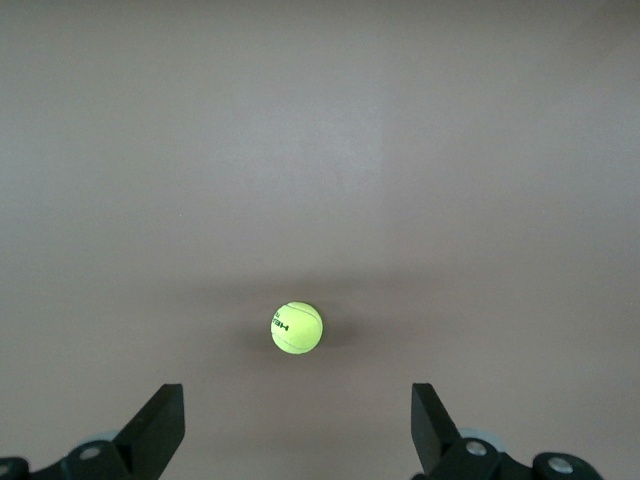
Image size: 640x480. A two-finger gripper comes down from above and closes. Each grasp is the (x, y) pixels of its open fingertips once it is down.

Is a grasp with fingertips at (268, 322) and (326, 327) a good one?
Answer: Yes

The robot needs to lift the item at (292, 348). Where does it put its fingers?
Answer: [[264, 320], [329, 329]]

